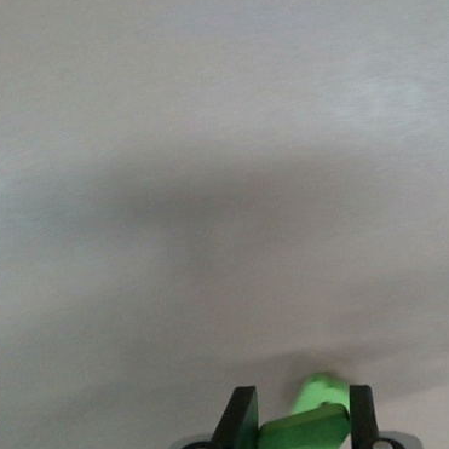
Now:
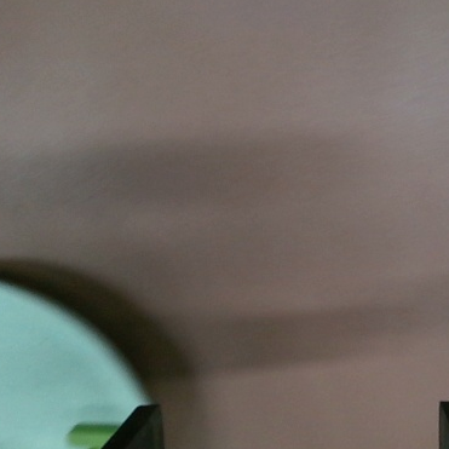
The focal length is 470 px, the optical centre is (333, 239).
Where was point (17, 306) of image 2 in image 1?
out of view
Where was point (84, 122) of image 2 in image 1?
out of view
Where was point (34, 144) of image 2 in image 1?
out of view
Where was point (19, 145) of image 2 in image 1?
out of view
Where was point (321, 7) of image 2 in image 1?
out of view
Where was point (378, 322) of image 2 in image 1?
out of view
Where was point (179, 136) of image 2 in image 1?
out of view
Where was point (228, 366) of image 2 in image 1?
out of view
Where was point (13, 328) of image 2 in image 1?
out of view
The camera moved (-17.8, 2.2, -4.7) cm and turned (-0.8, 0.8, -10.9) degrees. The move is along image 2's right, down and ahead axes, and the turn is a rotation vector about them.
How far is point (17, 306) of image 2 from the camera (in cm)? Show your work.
Same point in image 1: out of view, so can't triangulate
Depth ≈ 23.7 cm
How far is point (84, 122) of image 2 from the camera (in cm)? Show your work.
Same point in image 1: out of view, so can't triangulate
Depth ≈ 22.3 cm
